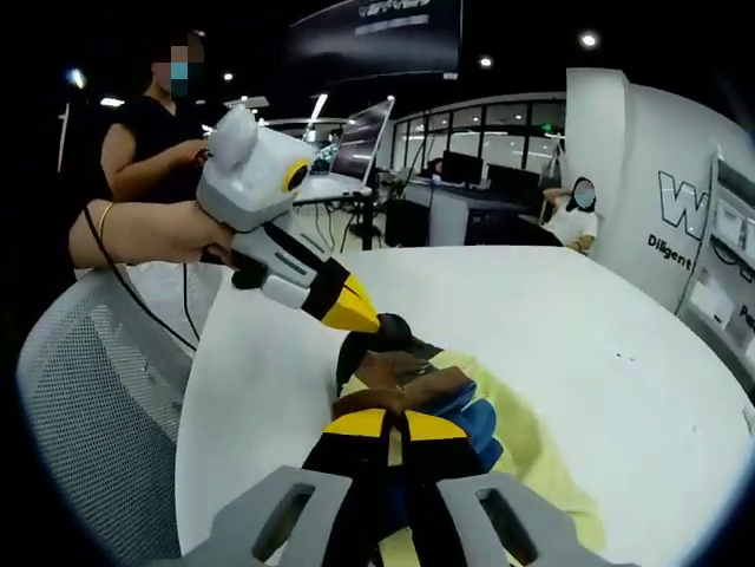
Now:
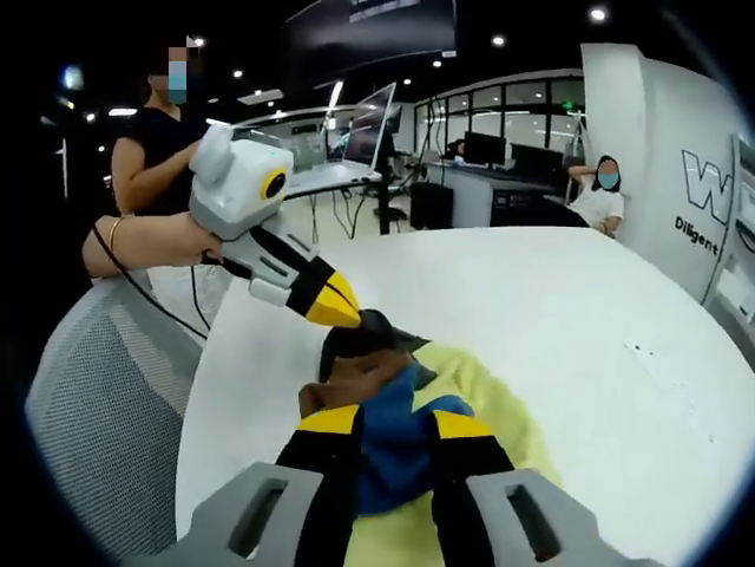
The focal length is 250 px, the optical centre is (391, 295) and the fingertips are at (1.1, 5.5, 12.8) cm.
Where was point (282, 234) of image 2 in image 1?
[294, 233]
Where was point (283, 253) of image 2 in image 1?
[298, 251]
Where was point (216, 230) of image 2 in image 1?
[229, 220]
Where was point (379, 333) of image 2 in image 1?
[399, 339]
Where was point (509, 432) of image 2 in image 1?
[520, 434]
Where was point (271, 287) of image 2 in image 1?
[290, 285]
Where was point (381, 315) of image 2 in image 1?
[401, 320]
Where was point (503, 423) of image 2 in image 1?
[514, 425]
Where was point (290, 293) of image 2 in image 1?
[309, 293]
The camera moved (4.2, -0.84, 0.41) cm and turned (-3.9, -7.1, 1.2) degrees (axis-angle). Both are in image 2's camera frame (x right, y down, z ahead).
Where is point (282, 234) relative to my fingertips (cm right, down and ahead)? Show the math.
Match in image 1: (294, 233)
Lens distortion: too large to triangulate
Estimated depth ≈ 20.7 cm
Right of the camera ≈ -9.9 cm
Down from the camera ≈ -5.6 cm
Offset = (right, down, depth) - fingertips = (-9.9, -5.6, 20.7) - (1.1, 5.5, 12.8) = (-11.0, -11.1, 7.9) cm
Between the fingers? no
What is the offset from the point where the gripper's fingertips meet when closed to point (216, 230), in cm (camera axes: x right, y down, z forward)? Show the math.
Match in image 1: (229, 220)
Lens distortion: too large to triangulate
Estimated depth ≈ 14.8 cm
Right of the camera ≈ -13.1 cm
Down from the camera ≈ -4.8 cm
Offset = (right, down, depth) - fingertips = (-13.1, -4.8, 14.8) - (1.1, 5.5, 12.8) = (-14.2, -10.3, 2.0) cm
Between the fingers? no
